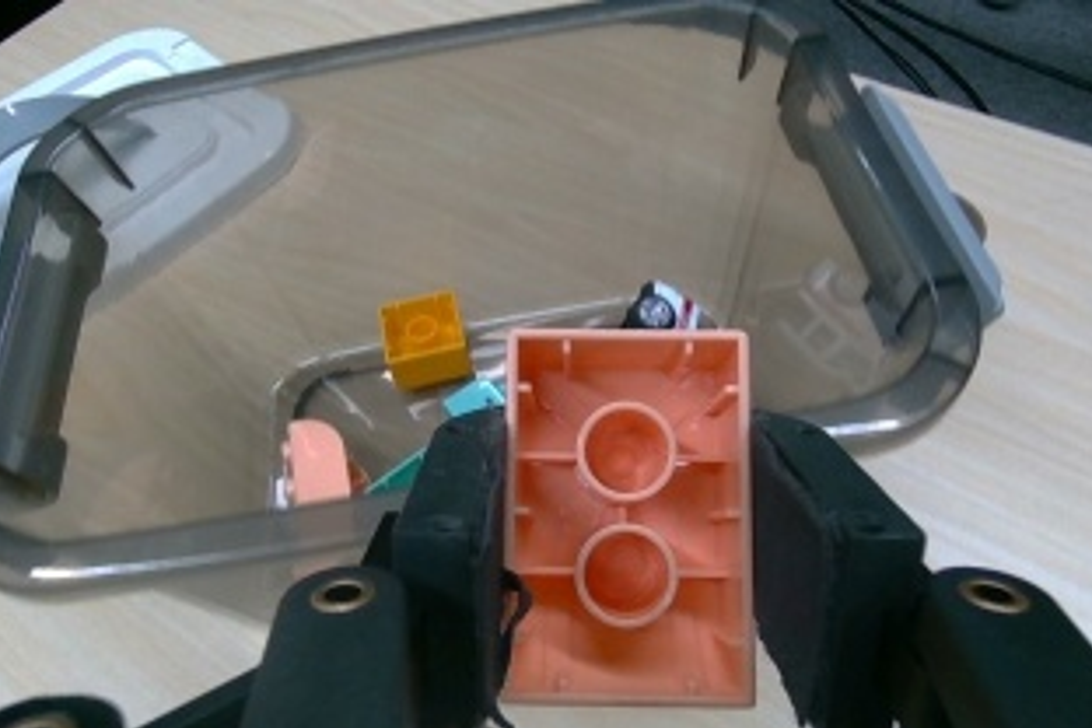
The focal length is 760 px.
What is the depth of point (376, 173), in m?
0.271
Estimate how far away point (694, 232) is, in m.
0.308
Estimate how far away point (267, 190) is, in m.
0.268
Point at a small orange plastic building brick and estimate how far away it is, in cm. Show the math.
Location: (628, 397)
Edge pixels: (630, 330), (630, 701)
Apparent span = 701 - 330 = 371 px
Real span ≈ 4.8 cm
Distance = focal length * real span / apparent span = 760 * 4.8 / 371 = 9.8 cm
